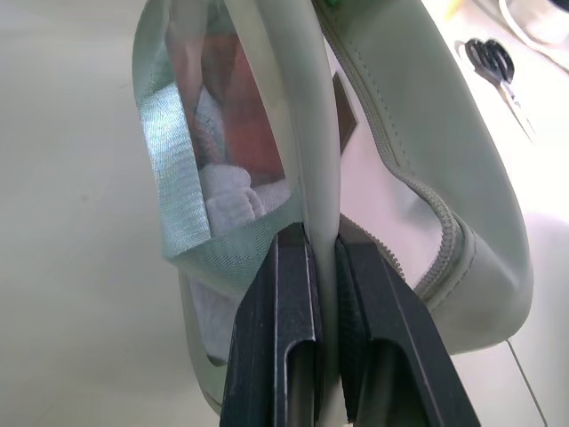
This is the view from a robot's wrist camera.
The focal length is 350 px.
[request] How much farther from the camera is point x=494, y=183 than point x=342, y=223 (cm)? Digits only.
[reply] 2.9
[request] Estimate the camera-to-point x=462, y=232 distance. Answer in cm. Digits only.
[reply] 8.7
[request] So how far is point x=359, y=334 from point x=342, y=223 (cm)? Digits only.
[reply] 2.8
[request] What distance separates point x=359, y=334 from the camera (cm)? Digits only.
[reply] 6.1
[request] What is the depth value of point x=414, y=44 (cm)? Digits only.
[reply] 12.0
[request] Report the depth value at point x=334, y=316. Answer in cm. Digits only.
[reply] 7.2
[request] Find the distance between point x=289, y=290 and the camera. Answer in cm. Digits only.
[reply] 6.5
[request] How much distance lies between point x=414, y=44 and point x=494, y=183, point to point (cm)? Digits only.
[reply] 5.4
